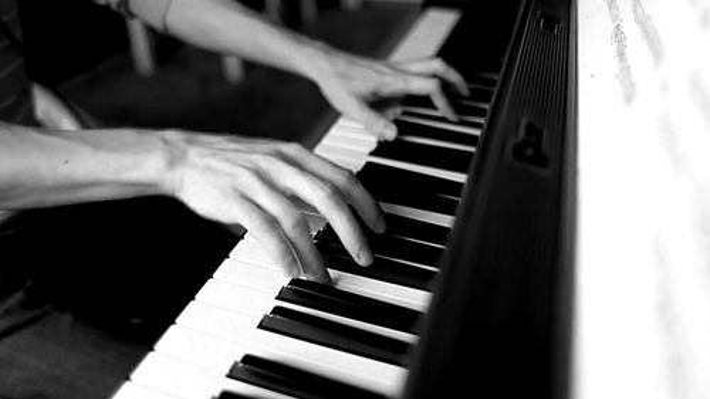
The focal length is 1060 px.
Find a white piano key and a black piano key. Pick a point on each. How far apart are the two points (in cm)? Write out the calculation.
White piano key: pixel (235, 351), depth: about 61.0 cm
Black piano key: pixel (335, 335), depth: about 60.8 cm
Offset in the image plane: about 5.9 cm
Depth offset = 61.0 - 60.8 = 0.2 cm
Straight-line distance = sqrt(offset in the image plane^2 + depth offset^2) = sqrt(5.9^2 + 0.2^2) = 5.9 cm
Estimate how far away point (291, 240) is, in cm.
63.4
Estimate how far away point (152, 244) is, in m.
0.858
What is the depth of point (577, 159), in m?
0.651
